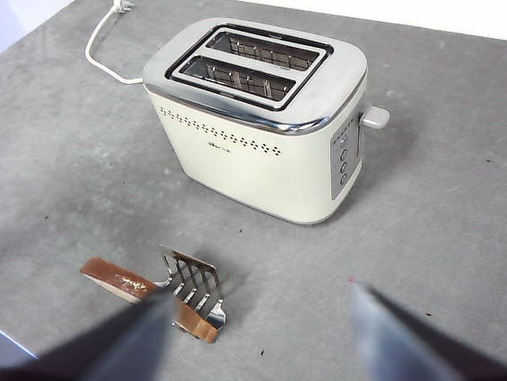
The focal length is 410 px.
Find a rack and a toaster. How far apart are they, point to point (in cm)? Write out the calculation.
Rack: pixel (196, 283), depth ≈ 48.6 cm
Toaster: pixel (258, 161), depth ≈ 44.0 cm
Offset across the image ≈ 15.9 cm
Depth offset = 48.6 - 44.0 = 4.6 cm
Distance = √(offset across the image² + depth offset²) = √(15.9² + 4.6²) = 16.6 cm
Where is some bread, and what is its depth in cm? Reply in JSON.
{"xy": [118, 279], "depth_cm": 36.2}
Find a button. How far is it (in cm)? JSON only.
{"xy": [375, 116], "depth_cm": 43.6}
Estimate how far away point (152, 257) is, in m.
0.53
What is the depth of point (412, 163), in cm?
56.1
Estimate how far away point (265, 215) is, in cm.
54.7
